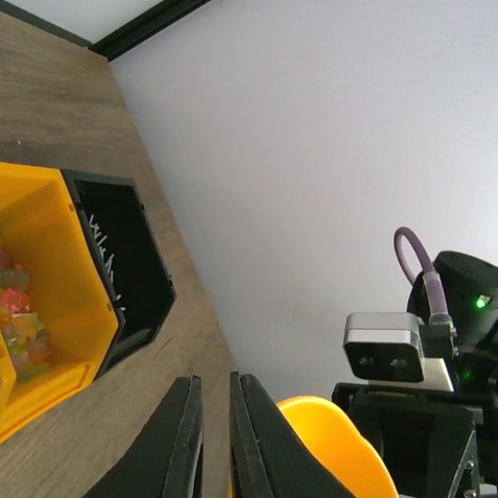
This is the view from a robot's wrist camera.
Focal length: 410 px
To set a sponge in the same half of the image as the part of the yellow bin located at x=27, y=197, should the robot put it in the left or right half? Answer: left
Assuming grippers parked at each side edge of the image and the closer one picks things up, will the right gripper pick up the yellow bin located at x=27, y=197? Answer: no
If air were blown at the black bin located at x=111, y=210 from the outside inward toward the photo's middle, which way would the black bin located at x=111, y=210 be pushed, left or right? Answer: right
